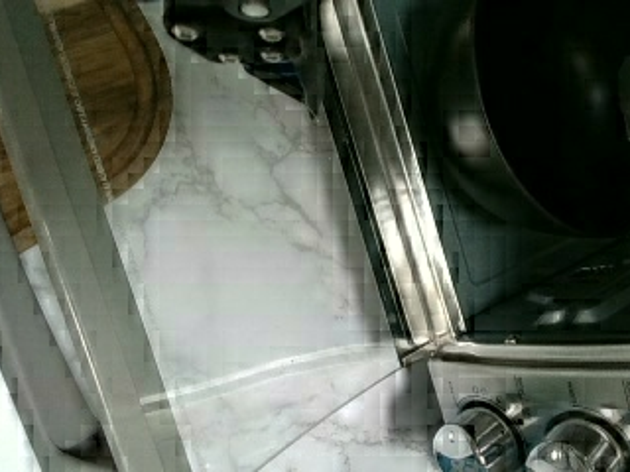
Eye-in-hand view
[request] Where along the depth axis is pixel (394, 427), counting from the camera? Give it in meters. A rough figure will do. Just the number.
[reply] 0.34
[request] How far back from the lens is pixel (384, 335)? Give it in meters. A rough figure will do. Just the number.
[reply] 0.35
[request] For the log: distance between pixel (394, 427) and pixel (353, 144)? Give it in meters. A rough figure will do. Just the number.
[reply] 0.16
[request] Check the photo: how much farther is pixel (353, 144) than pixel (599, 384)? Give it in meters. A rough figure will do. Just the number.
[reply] 0.06
